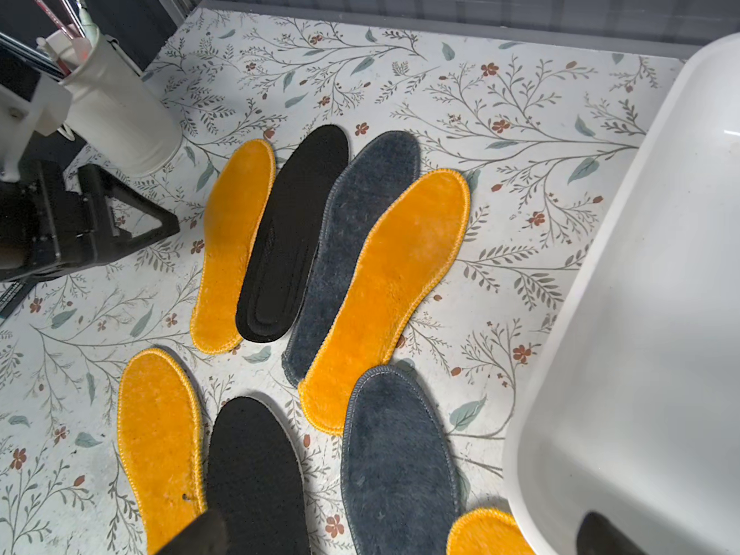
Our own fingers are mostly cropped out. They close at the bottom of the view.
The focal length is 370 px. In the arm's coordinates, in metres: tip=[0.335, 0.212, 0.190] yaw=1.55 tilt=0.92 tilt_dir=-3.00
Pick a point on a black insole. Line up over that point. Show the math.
Black insole: pixel (289, 229)
Where the gripper would land: (458, 519)
Error right in the picture ≈ -0.153 m
Error up in the picture ≈ 0.238 m
Picture right, in the arm's axes = (cos(yaw), sin(yaw)) = (cos(1.55), sin(1.55)) = (0.021, 1.000)
Picture up, in the arm's axes = (-sin(yaw), cos(yaw)) = (-1.000, 0.021)
Move = error right * picture right + error up * picture up = -0.153 * (0.021, 1.000) + 0.238 * (-1.000, 0.021) = (-0.241, -0.148) m
Goal = tip + move = (0.335, 0.212) + (-0.241, -0.148) = (0.094, 0.064) m
Length of the move = sqrt((-0.241)^2 + (-0.148)^2) = 0.283 m
Lined up before moving (within 0.02 m)? 0.283 >= 0.02, so no
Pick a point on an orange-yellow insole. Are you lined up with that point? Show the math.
Orange-yellow insole: pixel (414, 239)
Where the gripper would land: (458, 519)
Error right in the picture ≈ -0.026 m
Error up in the picture ≈ 0.203 m
Picture right, in the arm's axes = (cos(yaw), sin(yaw)) = (cos(1.55), sin(1.55)) = (0.021, 1.000)
Picture up, in the arm's axes = (-sin(yaw), cos(yaw)) = (-1.000, 0.021)
Move = error right * picture right + error up * picture up = -0.026 * (0.021, 1.000) + 0.203 * (-1.000, 0.021) = (-0.204, -0.022) m
Goal = tip + move = (0.335, 0.212) + (-0.204, -0.022) = (0.131, 0.190) m
Length of the move = sqrt((-0.204)^2 + (-0.022)^2) = 0.205 m
Lined up (within 0.02 m)? 0.205 >= 0.02, so no
